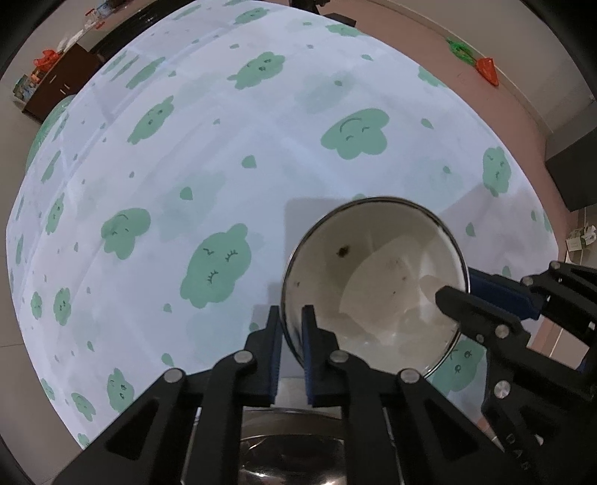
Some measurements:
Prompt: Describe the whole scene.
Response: A black gripper reaches over a table covered with a white and green patterned cloth. A round, pale cup or bowl with a dark rim is by the gripper, and a shiny metallic object is at the bottom edge. Beyond the table are a reddish-brown floor strip, pale walls and some red and green items.

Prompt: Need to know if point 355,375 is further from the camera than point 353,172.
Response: no

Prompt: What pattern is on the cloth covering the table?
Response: It has green cloud-like shapes, some with sleepy faces, and small green drops on a white background.

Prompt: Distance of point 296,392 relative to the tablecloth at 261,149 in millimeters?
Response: Best guess: 190 millimeters.

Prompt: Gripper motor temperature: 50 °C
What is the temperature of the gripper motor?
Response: The gripper motor temperature is 50 °C.

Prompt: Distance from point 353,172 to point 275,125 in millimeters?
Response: About 76 millimeters, straight-line.

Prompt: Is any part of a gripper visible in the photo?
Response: Yes, it is.

